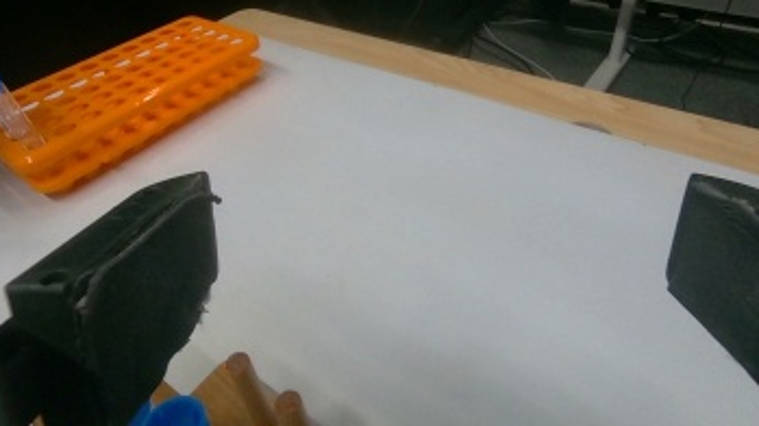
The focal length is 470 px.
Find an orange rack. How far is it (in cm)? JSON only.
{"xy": [103, 105], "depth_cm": 40.3}
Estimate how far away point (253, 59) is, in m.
0.50
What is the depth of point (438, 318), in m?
0.28
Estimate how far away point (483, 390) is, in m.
0.25
